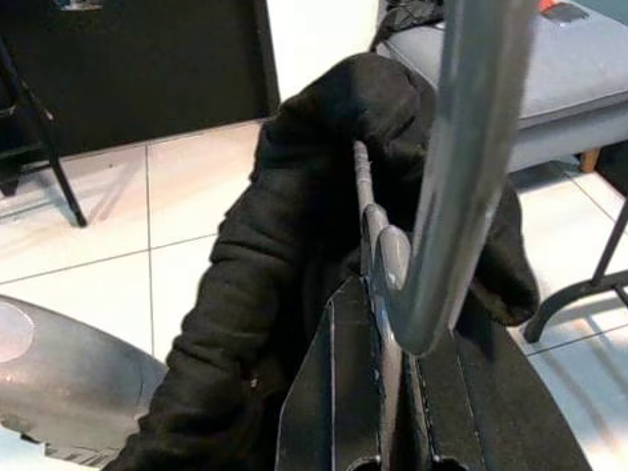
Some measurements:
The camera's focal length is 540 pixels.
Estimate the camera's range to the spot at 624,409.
86.8cm.
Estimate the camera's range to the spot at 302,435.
6.8cm.
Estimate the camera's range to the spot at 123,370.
40.5cm.
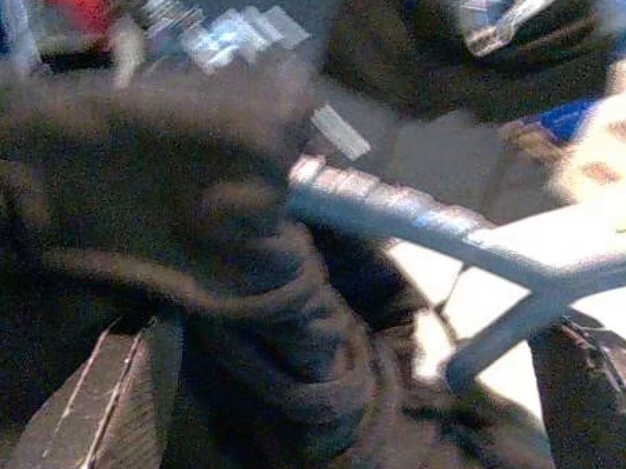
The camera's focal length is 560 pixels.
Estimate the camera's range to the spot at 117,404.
7.5cm.
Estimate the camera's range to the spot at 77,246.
8.8cm.
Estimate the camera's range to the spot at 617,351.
8.4cm.
